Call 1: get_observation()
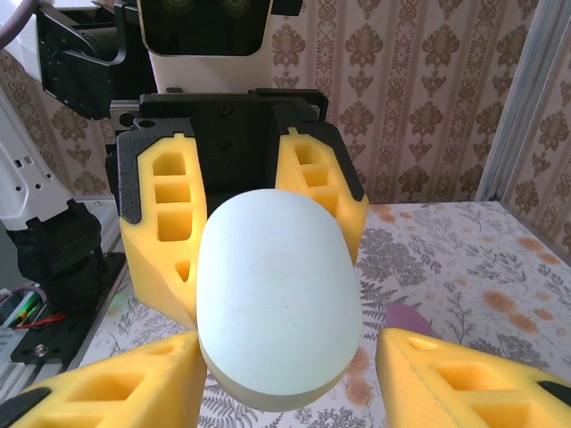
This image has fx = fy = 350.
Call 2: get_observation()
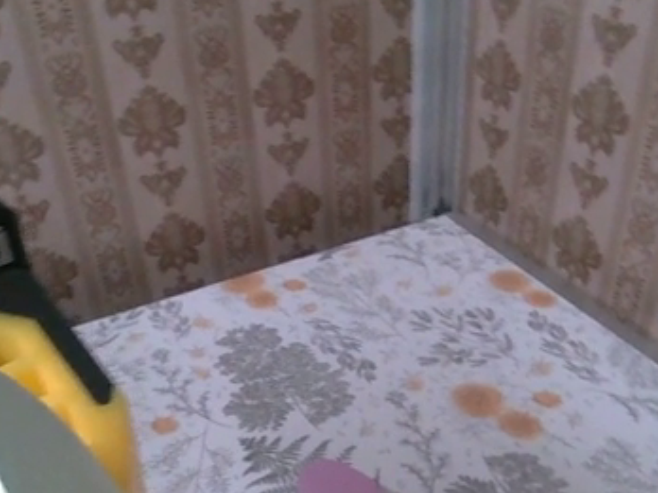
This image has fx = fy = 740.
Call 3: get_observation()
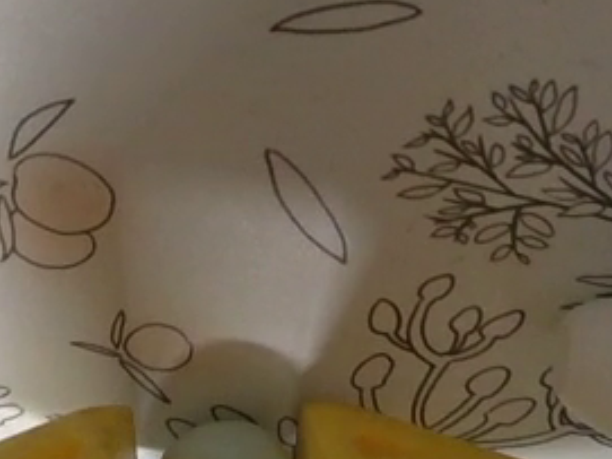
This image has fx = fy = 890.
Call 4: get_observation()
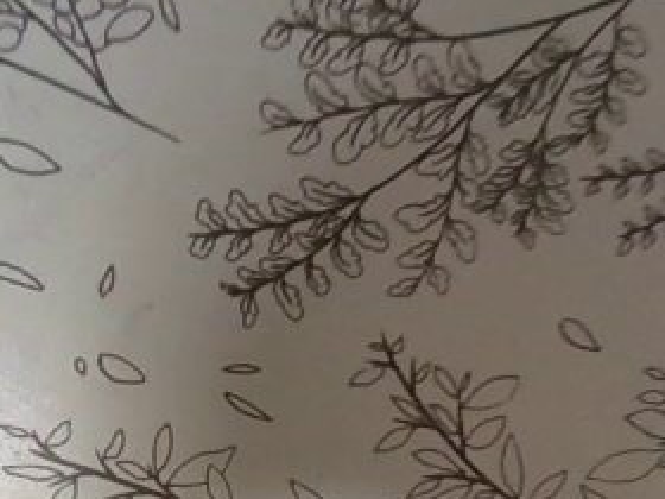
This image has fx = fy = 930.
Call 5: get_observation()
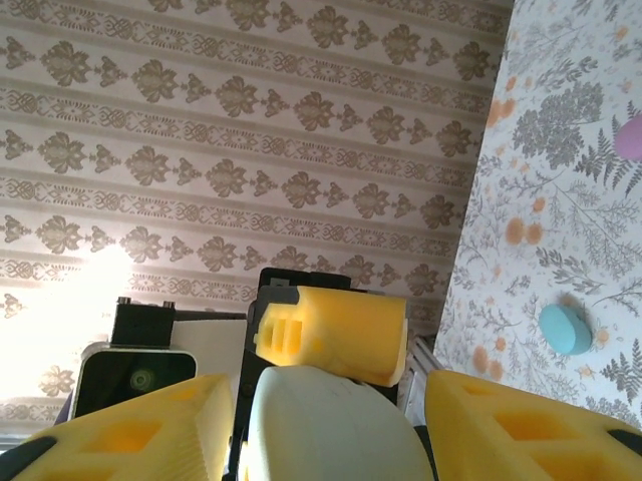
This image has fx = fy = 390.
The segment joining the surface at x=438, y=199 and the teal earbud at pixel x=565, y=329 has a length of 39.2 centimeters.
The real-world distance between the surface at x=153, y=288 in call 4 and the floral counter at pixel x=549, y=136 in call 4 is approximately 4.4 centimeters.
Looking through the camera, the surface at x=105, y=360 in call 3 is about 9.0 centimeters away.
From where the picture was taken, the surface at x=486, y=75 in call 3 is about 7.0 centimeters away.
